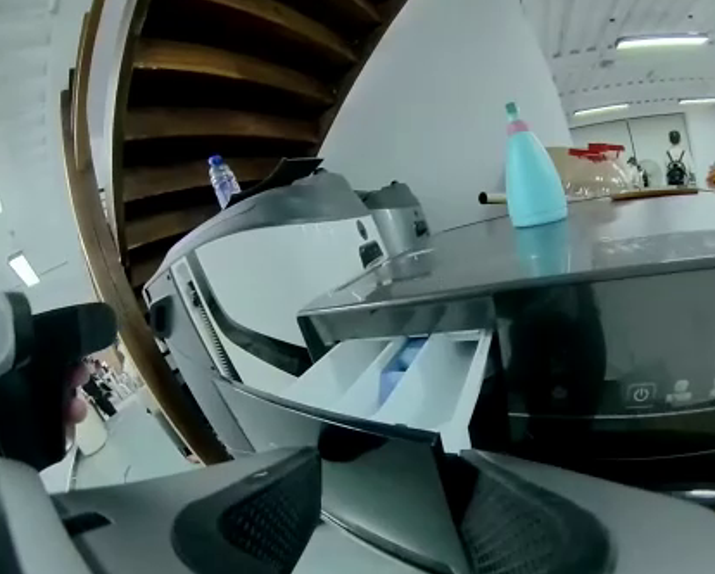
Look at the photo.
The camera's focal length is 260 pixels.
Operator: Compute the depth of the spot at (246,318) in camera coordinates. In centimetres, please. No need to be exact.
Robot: 54 cm
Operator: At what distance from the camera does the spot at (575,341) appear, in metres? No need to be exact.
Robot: 0.12 m
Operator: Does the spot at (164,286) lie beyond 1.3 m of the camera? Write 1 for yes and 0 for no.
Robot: 0
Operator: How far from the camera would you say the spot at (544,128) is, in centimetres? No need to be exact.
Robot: 114 cm
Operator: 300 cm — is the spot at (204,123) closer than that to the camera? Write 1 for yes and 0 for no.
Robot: 1
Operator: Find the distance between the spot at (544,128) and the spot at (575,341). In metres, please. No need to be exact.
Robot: 1.66 m
